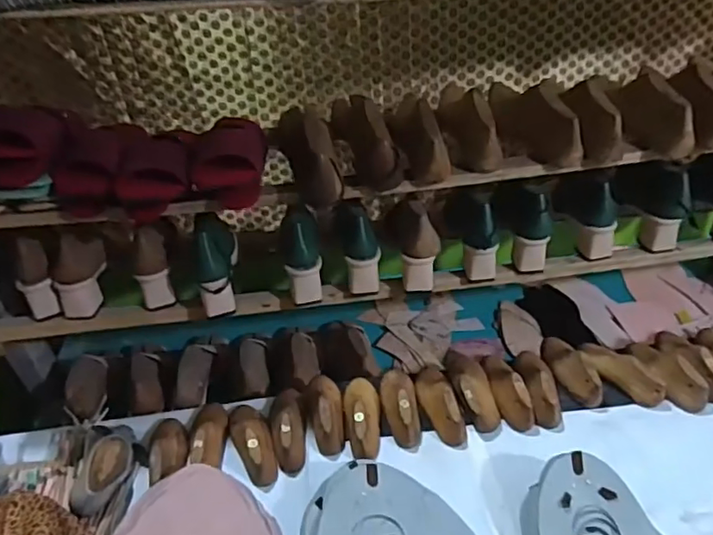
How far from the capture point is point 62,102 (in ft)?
3.39

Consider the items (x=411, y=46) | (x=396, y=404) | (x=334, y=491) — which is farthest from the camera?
(x=411, y=46)

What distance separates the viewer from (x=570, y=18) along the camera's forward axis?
3.528 feet

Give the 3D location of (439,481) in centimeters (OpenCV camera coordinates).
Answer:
(11.0, 28.4, 77.2)

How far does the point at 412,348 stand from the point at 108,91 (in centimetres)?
74.0

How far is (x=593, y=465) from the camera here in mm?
709

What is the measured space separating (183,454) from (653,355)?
703 mm

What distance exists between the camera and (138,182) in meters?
0.72

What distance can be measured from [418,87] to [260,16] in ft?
1.03

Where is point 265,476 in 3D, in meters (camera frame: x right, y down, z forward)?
(-0.123, 0.282, 0.786)

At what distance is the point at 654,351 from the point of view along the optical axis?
0.88m

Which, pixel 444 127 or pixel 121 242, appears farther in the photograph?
pixel 121 242

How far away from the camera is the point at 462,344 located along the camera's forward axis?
118.2cm

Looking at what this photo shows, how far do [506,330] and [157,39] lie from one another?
851 mm

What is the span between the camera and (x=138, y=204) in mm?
709

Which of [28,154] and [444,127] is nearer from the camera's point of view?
[28,154]

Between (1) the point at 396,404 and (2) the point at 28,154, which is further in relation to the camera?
(1) the point at 396,404

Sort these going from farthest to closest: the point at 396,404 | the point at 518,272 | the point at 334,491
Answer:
1. the point at 518,272
2. the point at 396,404
3. the point at 334,491

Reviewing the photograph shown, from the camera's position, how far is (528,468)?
77.4cm

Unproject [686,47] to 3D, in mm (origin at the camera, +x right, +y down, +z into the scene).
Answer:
(641, -426, 1130)

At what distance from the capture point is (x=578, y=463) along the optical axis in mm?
706

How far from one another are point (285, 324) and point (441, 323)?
12.97 inches

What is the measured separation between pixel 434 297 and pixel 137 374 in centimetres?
63.3
